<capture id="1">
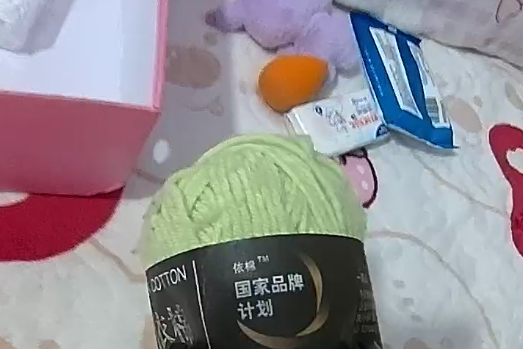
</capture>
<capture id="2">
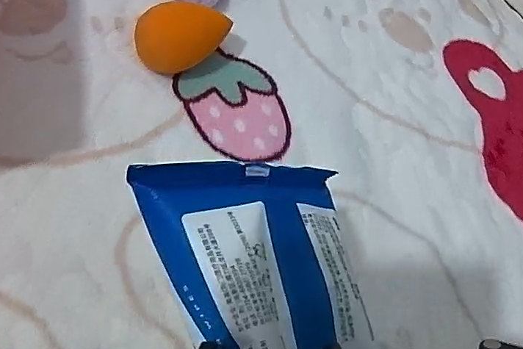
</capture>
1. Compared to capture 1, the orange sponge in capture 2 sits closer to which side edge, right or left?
left
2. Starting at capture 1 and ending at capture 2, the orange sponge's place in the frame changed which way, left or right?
left
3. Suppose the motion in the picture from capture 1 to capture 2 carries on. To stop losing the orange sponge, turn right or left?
left
